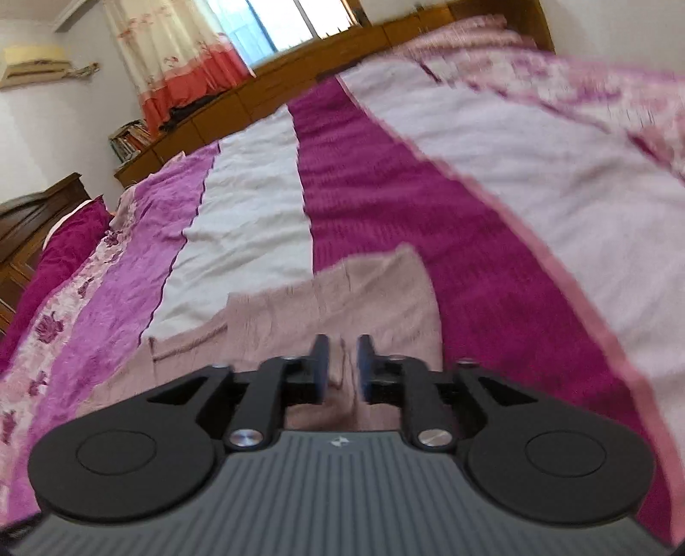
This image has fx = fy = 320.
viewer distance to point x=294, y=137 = 77.0 centimetres.
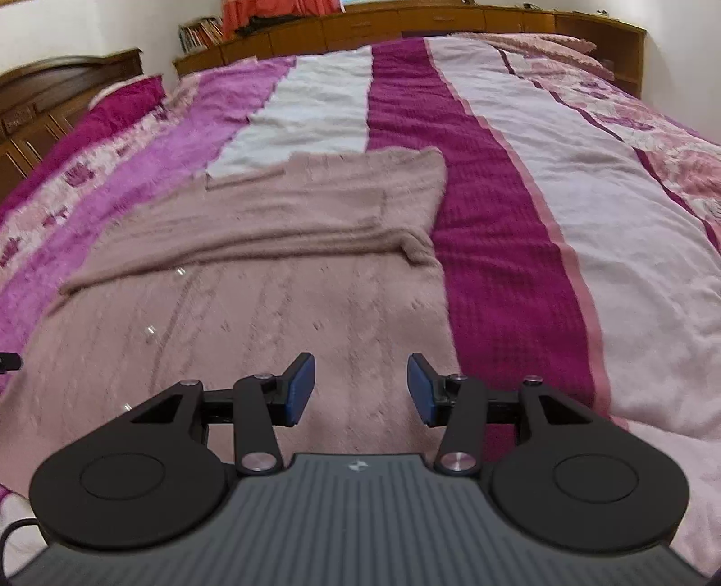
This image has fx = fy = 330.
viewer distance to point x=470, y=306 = 21.8 centimetres.
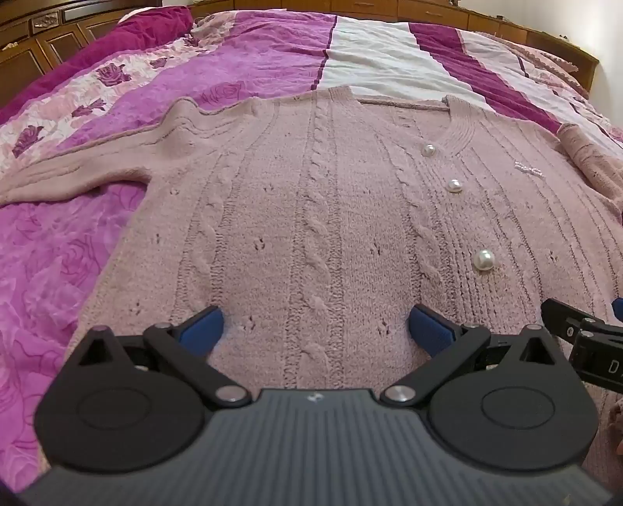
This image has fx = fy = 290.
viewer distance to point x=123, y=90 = 52.1 centimetres.
